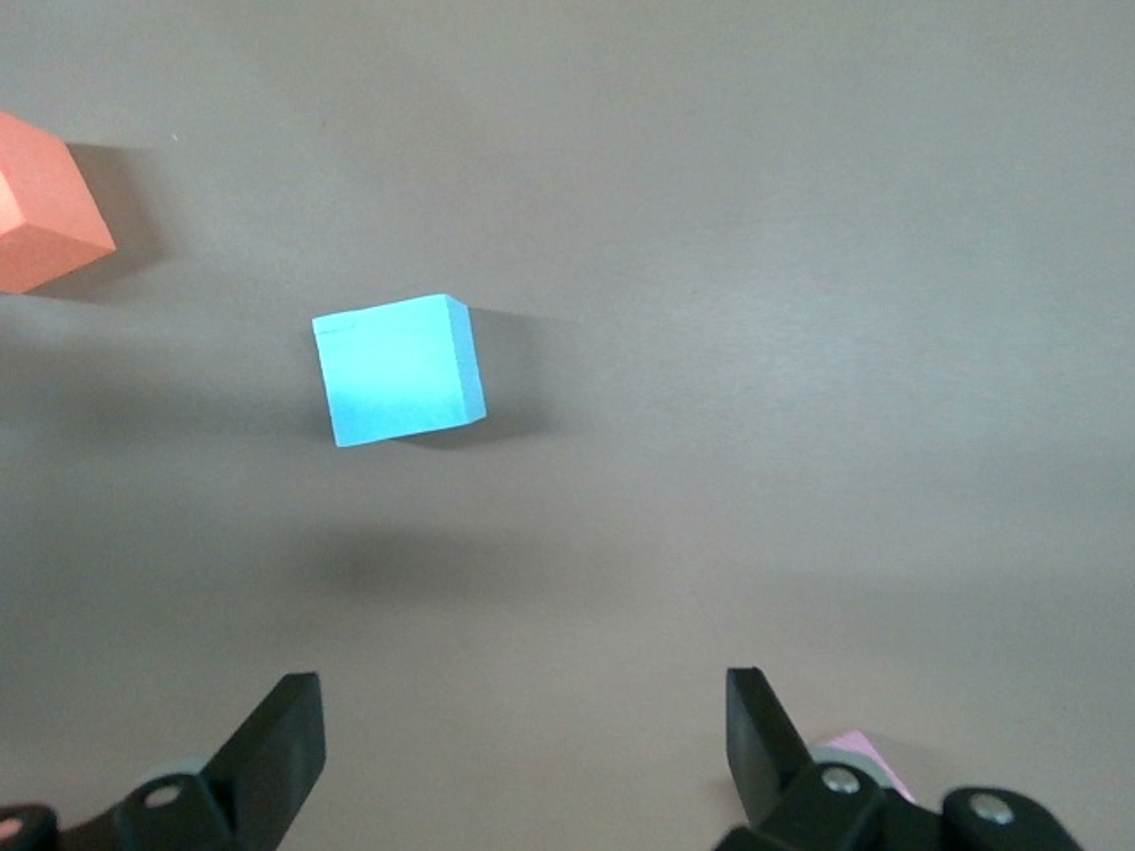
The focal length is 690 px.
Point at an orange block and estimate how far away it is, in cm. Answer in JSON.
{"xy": [54, 229], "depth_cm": 31.6}
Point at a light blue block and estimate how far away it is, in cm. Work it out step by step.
Position in the image: (396, 362)
Opposite edges: (388, 305), (413, 434)
Size in the image = √((413 − 388)² + (434 − 305)²) = 131 px
Real size ≈ 5.7 cm
Distance from the camera = focal length × real size / size in the image = 690 × 5.7 / 131 = 30.0 cm
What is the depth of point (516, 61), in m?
0.351
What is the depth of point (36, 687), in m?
0.378
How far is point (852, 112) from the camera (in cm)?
34.7
